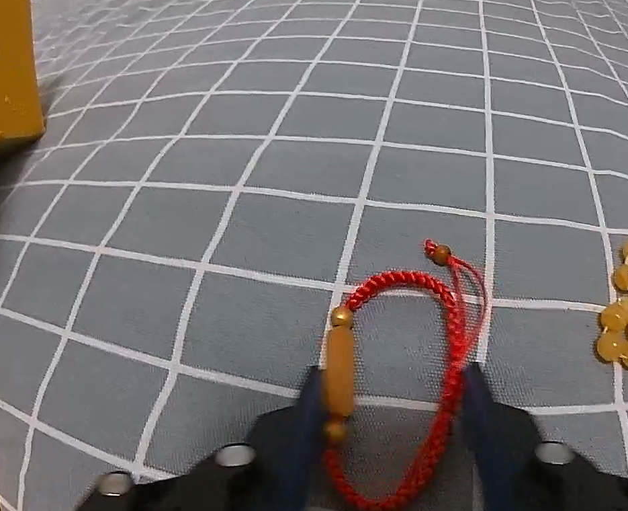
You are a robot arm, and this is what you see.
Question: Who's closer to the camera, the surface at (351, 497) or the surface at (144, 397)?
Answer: the surface at (351, 497)

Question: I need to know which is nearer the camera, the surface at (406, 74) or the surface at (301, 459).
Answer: the surface at (301, 459)

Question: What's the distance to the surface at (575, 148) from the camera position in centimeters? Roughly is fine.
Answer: 17 cm

